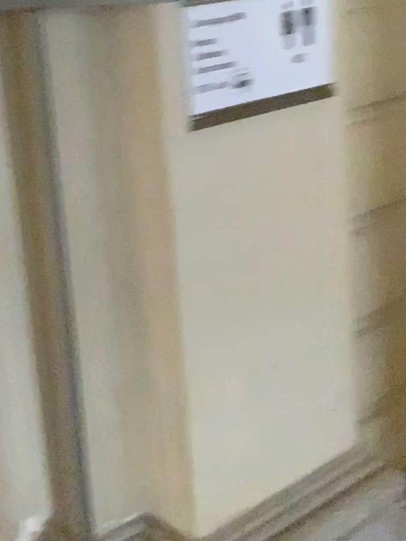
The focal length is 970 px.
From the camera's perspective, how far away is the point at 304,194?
2114 mm

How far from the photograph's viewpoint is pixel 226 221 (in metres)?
1.97

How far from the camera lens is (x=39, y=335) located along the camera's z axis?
2.06m

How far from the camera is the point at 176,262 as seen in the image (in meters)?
1.90

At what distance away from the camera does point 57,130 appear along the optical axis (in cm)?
187

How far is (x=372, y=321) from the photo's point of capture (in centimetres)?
263

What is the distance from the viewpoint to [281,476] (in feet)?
7.41

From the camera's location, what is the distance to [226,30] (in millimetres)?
1862

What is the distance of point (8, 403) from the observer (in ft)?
6.87

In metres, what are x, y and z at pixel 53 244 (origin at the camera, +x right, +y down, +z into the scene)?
(-0.28, -0.05, 1.82)
